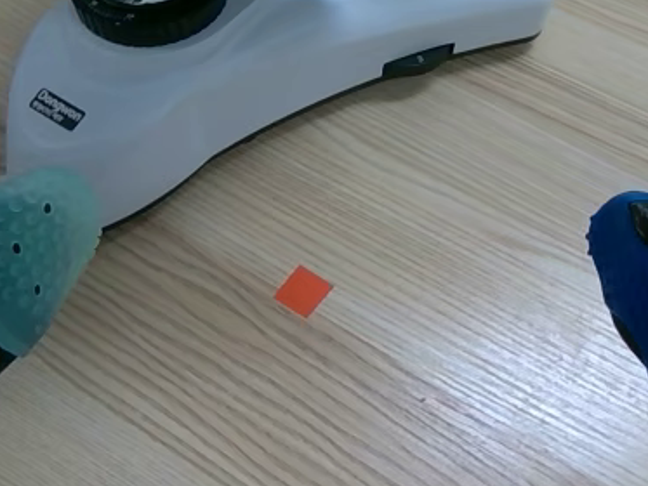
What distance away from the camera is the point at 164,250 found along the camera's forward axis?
0.319m

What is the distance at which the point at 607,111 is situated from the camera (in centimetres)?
35.5

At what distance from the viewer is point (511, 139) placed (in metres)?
0.347

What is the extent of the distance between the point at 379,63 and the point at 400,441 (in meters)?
0.182

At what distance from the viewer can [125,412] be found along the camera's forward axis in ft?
0.937

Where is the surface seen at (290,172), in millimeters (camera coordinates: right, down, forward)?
(-16, -35, 339)

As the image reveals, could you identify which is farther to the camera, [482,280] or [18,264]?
[482,280]

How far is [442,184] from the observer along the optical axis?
33.5cm

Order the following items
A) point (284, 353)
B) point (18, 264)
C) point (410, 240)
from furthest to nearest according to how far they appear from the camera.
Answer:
point (410, 240) > point (284, 353) > point (18, 264)

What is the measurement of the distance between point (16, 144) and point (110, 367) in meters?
0.101

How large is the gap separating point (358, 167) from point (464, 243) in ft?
0.216

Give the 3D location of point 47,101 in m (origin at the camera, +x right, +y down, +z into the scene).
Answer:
(-0.114, -0.059, 0.290)

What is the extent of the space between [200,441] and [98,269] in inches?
3.60

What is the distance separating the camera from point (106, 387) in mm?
290

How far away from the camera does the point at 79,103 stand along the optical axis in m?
0.287

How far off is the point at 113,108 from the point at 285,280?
0.103 meters

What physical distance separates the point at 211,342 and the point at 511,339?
130mm

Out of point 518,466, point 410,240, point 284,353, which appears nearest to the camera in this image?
point 518,466

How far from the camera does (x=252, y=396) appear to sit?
0.287 metres

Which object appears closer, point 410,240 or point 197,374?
point 197,374

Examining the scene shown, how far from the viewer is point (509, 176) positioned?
336mm

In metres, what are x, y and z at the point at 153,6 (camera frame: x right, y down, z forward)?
(-0.068, -0.095, 0.274)
